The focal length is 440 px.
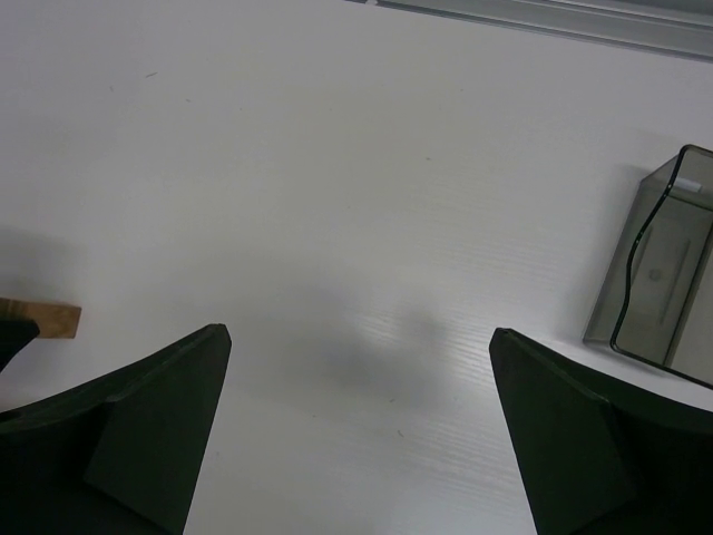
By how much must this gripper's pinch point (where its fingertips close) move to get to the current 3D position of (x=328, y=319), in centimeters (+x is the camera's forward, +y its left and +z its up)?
(23.6, 2.9, -1.9)

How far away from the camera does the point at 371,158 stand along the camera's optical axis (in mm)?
398

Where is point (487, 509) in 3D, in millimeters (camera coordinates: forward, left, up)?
(351, -99, -192)

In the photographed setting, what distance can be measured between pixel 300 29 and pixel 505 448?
0.423 meters

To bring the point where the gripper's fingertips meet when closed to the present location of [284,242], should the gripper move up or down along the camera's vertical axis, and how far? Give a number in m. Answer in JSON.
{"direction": "up", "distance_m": 0.049}

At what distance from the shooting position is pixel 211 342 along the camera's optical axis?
131mm

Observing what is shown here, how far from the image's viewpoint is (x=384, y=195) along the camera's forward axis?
0.393 metres

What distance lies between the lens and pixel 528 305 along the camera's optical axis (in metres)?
0.368

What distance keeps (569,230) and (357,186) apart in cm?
18.8

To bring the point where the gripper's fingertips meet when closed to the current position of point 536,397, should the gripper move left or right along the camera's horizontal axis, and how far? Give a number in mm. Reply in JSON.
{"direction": "right", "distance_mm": 46}

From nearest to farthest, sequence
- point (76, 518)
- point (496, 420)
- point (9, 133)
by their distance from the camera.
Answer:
point (76, 518), point (496, 420), point (9, 133)

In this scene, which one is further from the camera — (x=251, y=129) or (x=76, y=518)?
(x=251, y=129)

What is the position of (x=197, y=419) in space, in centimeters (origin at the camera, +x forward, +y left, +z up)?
(12.0, 4.6, -4.0)

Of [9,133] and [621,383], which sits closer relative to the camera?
[621,383]

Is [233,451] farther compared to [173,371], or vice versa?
[233,451]

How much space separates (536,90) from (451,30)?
97 mm

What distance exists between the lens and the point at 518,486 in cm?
35.1

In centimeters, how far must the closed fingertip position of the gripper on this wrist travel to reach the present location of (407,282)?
23.6

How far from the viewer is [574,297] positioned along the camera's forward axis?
365mm

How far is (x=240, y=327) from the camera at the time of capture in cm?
39.2

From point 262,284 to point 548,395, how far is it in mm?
323

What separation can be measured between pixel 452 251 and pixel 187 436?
300mm

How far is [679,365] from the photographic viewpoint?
1.141 feet

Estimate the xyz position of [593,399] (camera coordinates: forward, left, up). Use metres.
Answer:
(0.083, -0.044, -0.024)

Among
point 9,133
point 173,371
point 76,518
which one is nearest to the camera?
point 76,518

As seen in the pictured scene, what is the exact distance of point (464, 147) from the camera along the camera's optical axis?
0.390 metres
